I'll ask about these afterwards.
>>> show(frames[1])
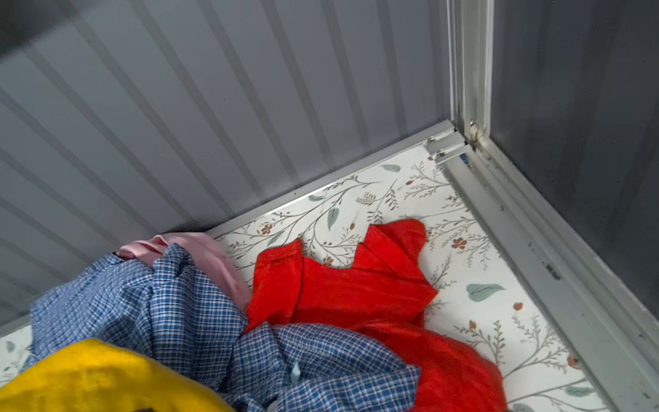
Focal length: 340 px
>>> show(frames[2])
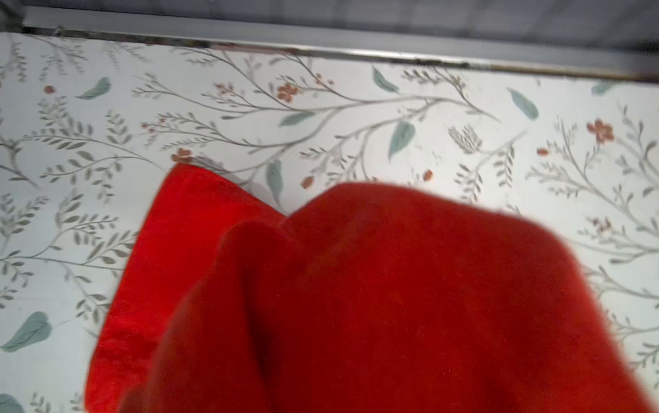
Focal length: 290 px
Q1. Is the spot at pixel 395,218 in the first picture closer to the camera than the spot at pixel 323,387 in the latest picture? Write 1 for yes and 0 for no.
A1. 0

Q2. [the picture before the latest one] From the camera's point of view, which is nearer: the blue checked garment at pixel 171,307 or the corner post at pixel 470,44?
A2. The blue checked garment

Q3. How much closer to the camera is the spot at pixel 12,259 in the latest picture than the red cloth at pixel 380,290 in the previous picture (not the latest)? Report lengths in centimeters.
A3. 15.5 cm

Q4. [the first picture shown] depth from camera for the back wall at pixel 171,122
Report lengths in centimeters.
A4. About 40.8 cm

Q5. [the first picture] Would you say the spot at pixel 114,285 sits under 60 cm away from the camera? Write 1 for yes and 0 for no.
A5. 1

